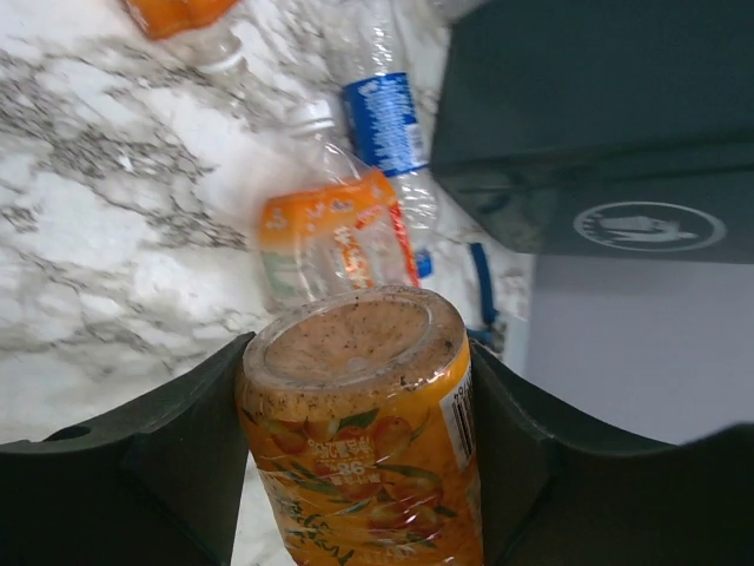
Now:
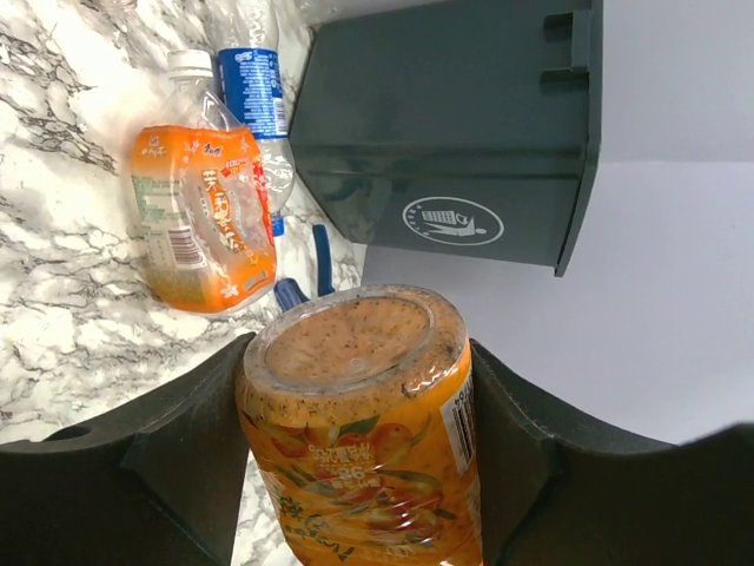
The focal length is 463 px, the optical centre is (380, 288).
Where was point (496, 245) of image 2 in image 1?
[710, 250]
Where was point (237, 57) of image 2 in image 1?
[361, 90]
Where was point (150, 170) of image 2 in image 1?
[276, 245]
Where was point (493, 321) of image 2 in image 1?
[707, 333]
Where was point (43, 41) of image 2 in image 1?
[161, 137]
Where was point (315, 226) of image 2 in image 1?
[471, 245]
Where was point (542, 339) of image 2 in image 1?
out of view
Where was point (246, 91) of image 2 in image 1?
[375, 125]
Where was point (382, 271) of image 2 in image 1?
[557, 281]
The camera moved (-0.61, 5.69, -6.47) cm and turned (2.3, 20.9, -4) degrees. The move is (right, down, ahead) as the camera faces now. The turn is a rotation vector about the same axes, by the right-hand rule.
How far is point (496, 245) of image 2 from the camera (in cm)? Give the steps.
Same point in image 1: (710, 250)
Lens distortion: small
With the camera's turn undone = (710, 250) rotated by (-2.3, -20.9, 4) degrees = (501, 287)
Shift in y = 287 - 245 = 42 px
Pixels from centre = 287 - 288 = -1 px
Depth = (focal length × move down - pixels from centre × move ahead) / shift = (463 × 5.69 - (-1) × (-6.47)) / 42 = (2634.47 - 6.47) / 42 = 2628 / 42 = 62.6 cm
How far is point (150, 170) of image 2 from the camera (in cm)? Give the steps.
Same point in image 1: (276, 245)
Lens distortion: small
With the camera's turn undone = (276, 245) rotated by (-2.3, -20.9, 4) degrees = (77, 243)
Shift in x = 77 - 150 = -73 px
Pixels from centre = 77 - 380 = -303 px
Depth = (focal length × move right - pixels from centre × move ahead) / shift = (463 × (-0.61) - (-303) × (-6.47)) / (-73) = (-282.43 - 1960.41) / (-73) = -2242.84 / (-73) = 30.7 cm
